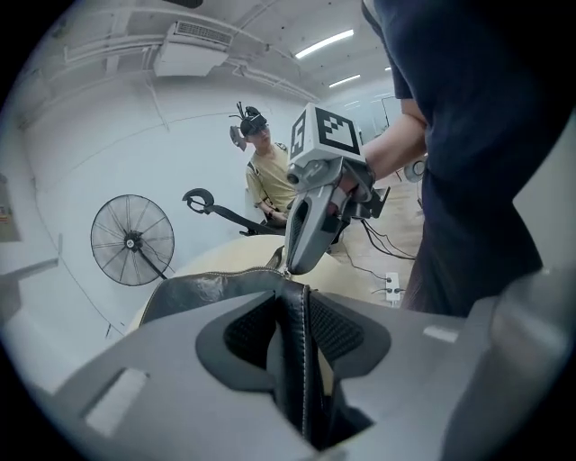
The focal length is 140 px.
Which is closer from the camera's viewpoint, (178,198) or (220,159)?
(178,198)

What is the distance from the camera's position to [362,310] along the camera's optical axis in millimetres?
69

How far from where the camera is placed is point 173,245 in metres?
1.04

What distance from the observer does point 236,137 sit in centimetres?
117.2

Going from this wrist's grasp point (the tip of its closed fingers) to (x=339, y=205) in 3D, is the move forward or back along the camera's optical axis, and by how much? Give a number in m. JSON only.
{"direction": "forward", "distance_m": 0.031}

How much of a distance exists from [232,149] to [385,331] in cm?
242.4

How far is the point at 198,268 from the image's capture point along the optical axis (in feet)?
1.66

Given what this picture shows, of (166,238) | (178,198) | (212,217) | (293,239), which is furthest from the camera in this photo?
(212,217)

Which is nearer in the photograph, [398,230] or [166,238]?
[166,238]

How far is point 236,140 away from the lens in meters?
1.19

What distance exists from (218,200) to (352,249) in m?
1.78

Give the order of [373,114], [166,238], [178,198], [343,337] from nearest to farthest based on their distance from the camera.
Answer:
[343,337] < [166,238] < [178,198] < [373,114]

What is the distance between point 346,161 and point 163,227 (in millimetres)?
1468

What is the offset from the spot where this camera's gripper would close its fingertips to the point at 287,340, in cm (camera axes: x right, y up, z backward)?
(-1.0, -4.7, 1.0)

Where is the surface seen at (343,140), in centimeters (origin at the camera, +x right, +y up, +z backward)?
(5.4, 8.7, -11.7)

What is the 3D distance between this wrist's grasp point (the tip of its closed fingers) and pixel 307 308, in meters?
0.02

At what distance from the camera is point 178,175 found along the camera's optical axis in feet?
4.18

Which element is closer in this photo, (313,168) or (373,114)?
(313,168)

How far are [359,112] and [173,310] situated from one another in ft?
15.20

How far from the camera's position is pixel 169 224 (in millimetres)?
1013

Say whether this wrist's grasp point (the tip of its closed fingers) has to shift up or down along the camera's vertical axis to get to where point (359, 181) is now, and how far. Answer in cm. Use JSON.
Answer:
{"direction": "up", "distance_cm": 10.3}

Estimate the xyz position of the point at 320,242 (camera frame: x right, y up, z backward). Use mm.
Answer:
(33, -16, -140)

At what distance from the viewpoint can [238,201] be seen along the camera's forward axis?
1986mm

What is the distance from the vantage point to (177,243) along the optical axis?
125.7 centimetres

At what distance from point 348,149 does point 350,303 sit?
13.8 centimetres

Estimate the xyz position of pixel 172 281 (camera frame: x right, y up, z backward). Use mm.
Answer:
(-173, -79, -155)

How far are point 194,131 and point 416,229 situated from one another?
3046 mm
